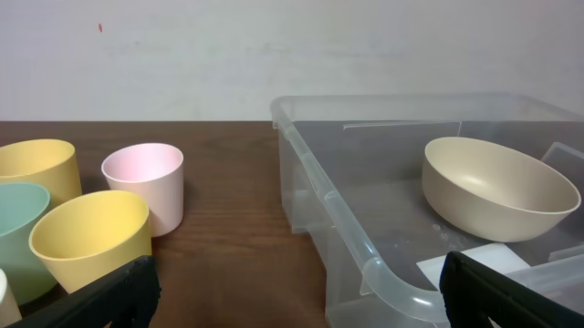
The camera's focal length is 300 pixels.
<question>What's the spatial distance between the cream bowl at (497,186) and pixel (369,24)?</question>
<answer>344 millimeters</answer>
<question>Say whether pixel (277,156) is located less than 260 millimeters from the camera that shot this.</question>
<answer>No</answer>
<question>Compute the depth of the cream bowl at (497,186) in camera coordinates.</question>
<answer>387 millimeters</answer>
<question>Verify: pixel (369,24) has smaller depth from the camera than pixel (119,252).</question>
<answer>No</answer>
